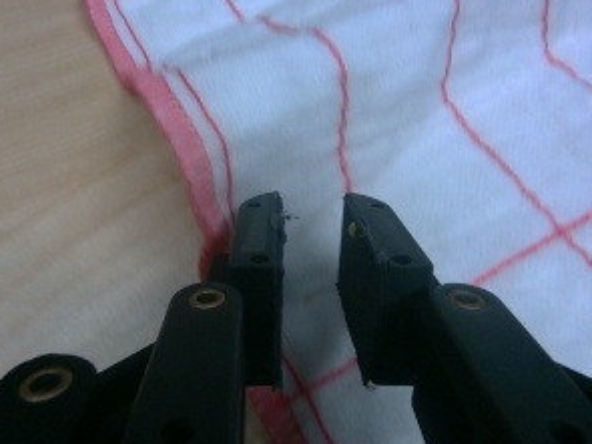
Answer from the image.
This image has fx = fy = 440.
The spot at pixel (75, 149) sits 0.124 m from the camera.
Relative to the camera, the red hem at (177, 139) sits at a depth of 0.124 m.
Measured in 3D, the distance from the red hem at (177, 139) to the spot at pixel (123, 29) is 0.057 m.
Relative to the spot at pixel (219, 246), the spot at pixel (123, 29) is further back by 0.047 m.
The distance from the camera to the spot at pixel (358, 242) is 0.086 m.
Of the spot at pixel (201, 81) and the spot at pixel (135, 23), the lower depth value goes to the spot at pixel (201, 81).
Seen from the camera, the spot at pixel (71, 45) lies at a depth of 0.143 m.
